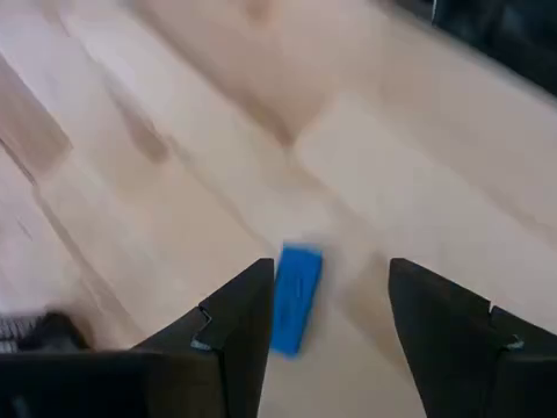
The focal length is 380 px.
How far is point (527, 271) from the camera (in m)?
0.156
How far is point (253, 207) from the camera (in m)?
0.199
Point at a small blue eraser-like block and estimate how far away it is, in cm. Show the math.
Location: (299, 262)
Opposite edges: (278, 351), (304, 246)
Apparent span = sqrt((304 - 278)**2 + (351 - 246)**2) = 108 px
Physical span ~ 5.0 cm
Depth = focal length * physical span / apparent span = 380 * 5.0 / 108 = 17.6 cm
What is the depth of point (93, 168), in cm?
23.7
